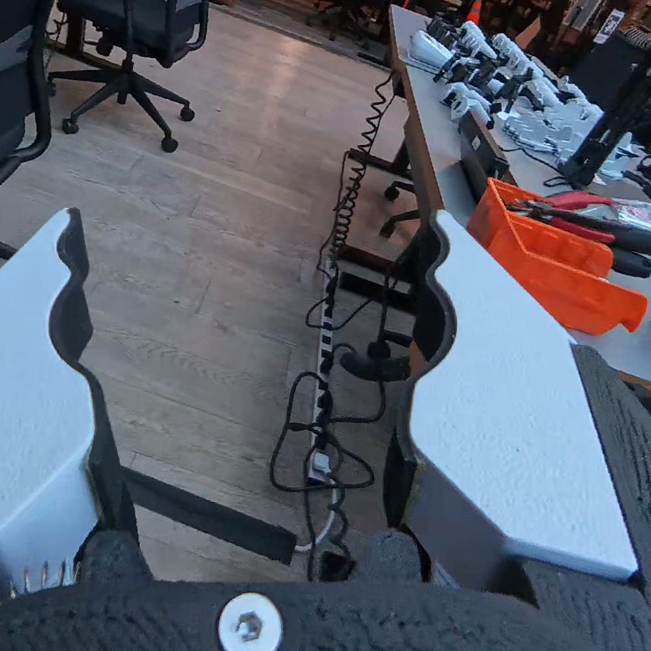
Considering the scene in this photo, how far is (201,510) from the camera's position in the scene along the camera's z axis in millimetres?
1163

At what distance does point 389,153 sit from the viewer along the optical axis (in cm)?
317.8

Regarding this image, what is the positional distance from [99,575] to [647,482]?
66mm

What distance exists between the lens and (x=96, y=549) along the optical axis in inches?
2.45

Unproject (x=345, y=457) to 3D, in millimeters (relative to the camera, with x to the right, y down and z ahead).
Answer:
(32, 307, 1396)

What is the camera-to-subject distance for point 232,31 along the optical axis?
399.3 centimetres

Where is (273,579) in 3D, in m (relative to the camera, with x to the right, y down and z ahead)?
(-0.117, 0.484, 1.132)

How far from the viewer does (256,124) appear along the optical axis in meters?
2.757

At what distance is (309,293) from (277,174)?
83.3cm

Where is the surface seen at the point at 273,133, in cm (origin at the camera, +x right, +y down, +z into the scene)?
(-29.8, -104.3, 274.2)

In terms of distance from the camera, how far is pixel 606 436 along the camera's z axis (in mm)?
81

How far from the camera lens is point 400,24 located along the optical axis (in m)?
2.095

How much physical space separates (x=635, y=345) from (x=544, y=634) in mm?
748

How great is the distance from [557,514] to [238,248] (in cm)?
186.9

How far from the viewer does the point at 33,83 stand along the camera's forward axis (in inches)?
44.50

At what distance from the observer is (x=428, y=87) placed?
141.7cm
